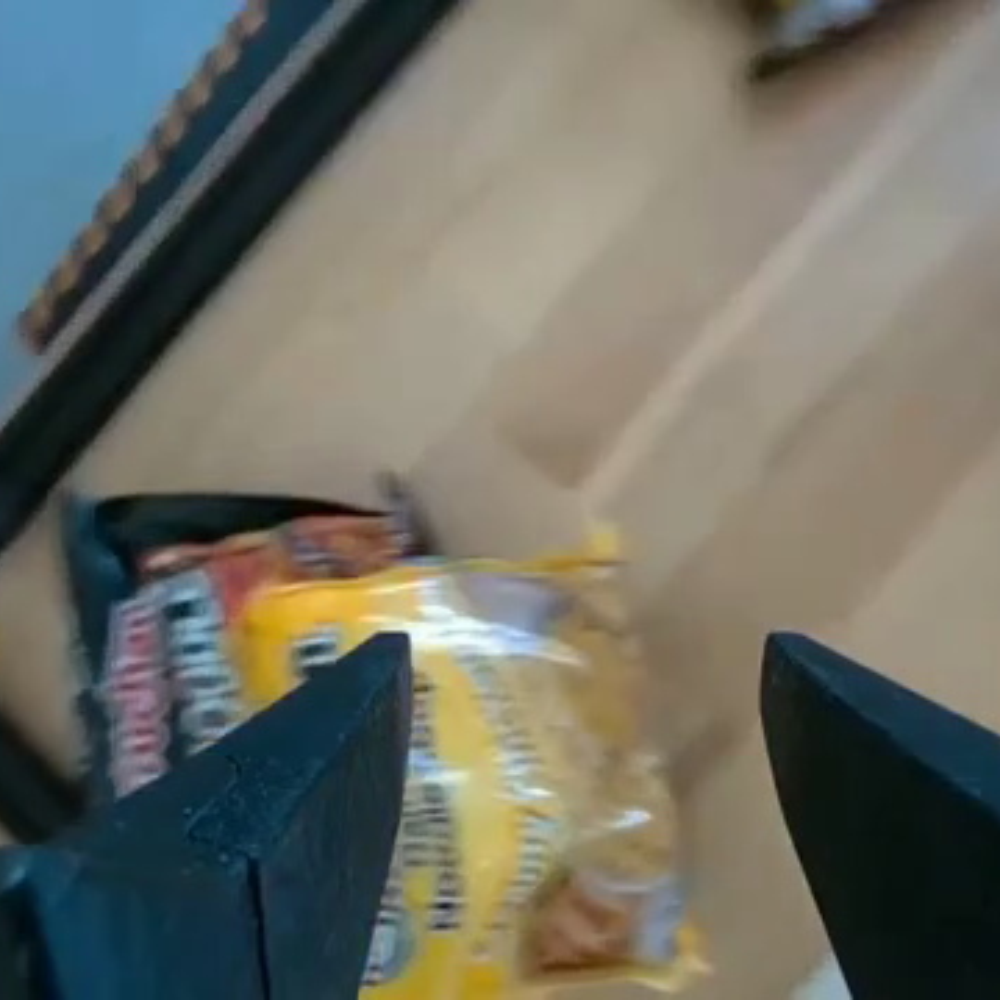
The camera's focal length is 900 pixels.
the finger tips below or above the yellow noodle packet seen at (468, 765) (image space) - Above.
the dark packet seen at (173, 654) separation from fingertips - 19.3 centimeters.
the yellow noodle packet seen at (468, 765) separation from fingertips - 14.0 centimeters.
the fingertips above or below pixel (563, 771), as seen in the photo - Above.
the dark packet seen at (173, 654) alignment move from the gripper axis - 10.8 centimeters left, then 7.7 centimeters down.
